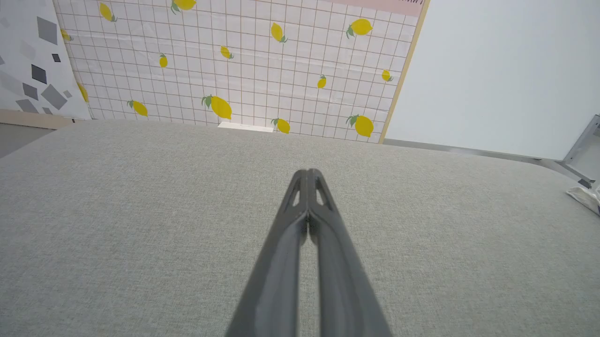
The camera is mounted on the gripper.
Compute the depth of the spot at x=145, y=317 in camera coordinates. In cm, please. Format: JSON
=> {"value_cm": 16.4}
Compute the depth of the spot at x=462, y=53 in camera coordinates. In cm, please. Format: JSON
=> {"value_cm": 93.6}
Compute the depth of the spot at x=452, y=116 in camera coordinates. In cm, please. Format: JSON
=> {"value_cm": 108.0}
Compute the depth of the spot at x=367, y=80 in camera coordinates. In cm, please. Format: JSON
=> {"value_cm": 83.6}
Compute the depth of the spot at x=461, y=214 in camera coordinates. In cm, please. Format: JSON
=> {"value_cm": 29.2}
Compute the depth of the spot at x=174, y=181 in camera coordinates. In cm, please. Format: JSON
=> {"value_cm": 28.6}
